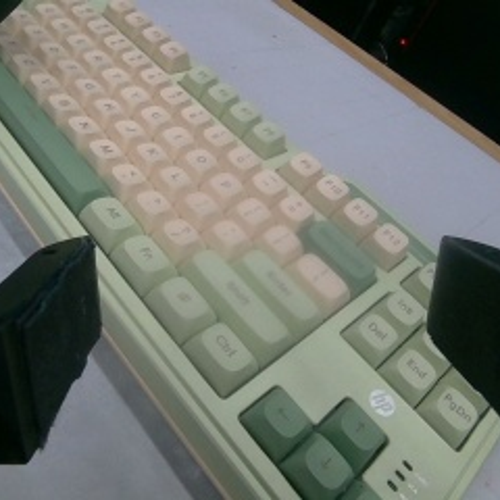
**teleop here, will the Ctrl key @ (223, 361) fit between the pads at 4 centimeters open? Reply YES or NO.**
YES

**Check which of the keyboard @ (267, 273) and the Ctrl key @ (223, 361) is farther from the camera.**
Farther: the keyboard

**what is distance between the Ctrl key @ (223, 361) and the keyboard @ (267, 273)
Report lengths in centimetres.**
I get 4.5 centimeters.

